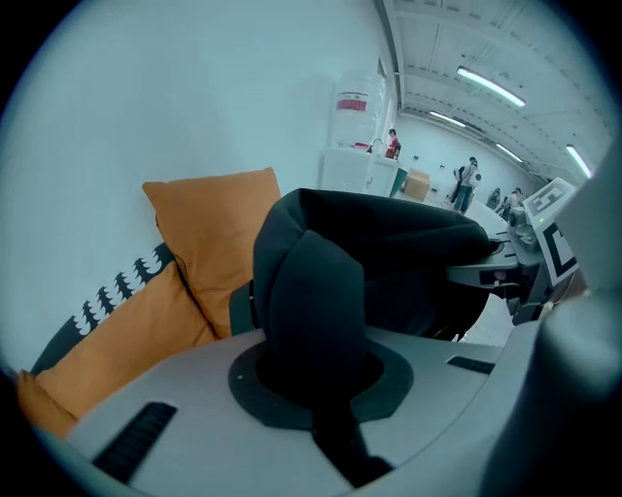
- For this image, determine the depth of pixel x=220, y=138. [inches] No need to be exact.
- 13 in
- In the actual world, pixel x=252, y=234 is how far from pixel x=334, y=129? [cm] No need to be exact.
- 82 cm
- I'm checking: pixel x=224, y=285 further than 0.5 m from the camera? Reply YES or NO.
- NO
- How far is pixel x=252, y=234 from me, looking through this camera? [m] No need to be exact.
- 0.36 m
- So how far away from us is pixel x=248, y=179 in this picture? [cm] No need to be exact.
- 39 cm
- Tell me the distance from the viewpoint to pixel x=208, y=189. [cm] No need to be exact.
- 29 cm
